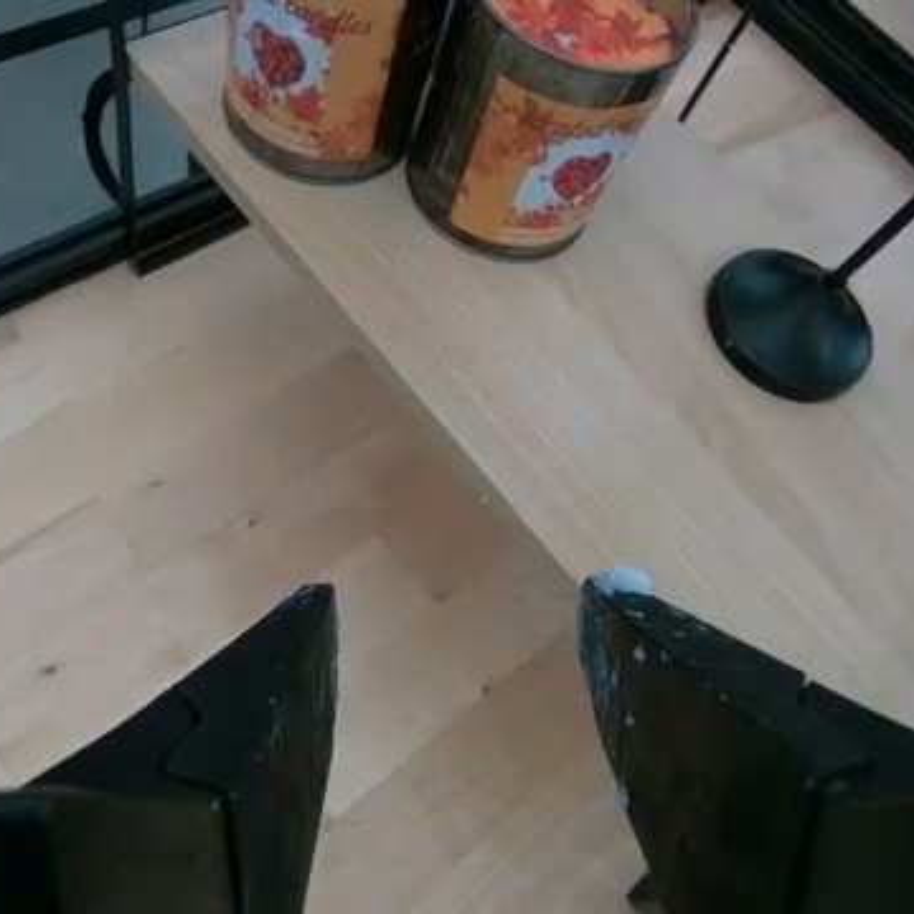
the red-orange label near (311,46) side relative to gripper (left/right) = left
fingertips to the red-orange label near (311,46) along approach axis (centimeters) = 19.6
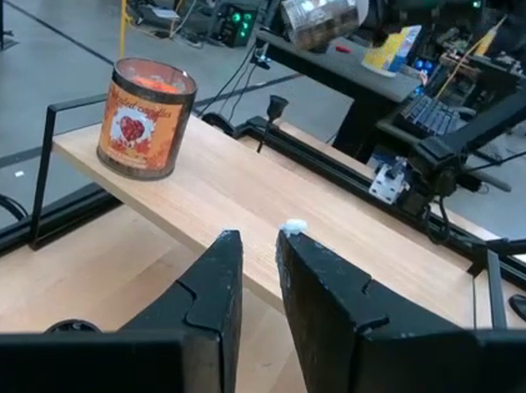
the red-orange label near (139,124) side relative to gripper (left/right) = left
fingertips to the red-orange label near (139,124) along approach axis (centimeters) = 24.0
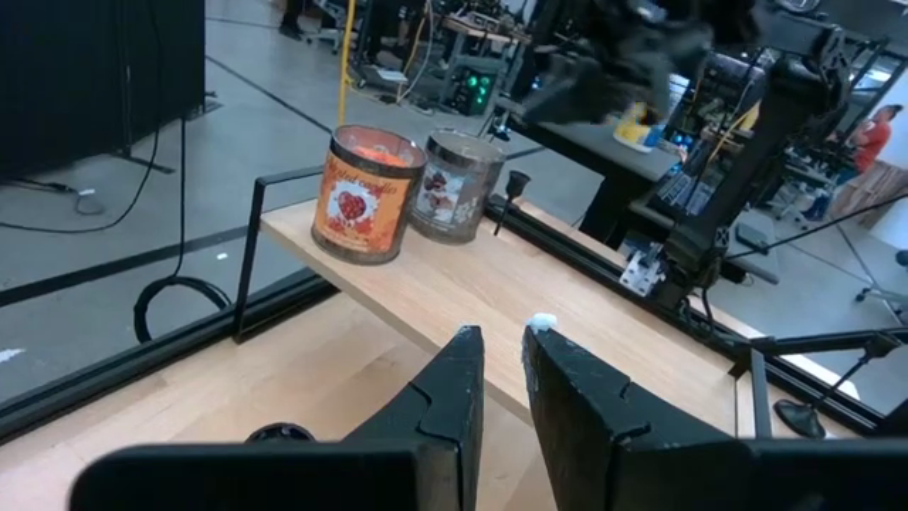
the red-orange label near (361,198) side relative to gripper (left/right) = left
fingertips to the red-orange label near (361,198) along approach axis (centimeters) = 23.8
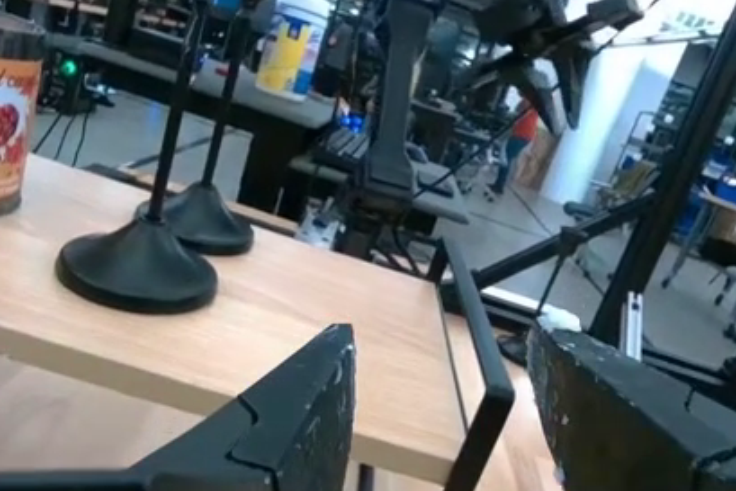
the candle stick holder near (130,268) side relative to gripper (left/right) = left
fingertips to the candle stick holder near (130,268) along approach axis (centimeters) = 13.2
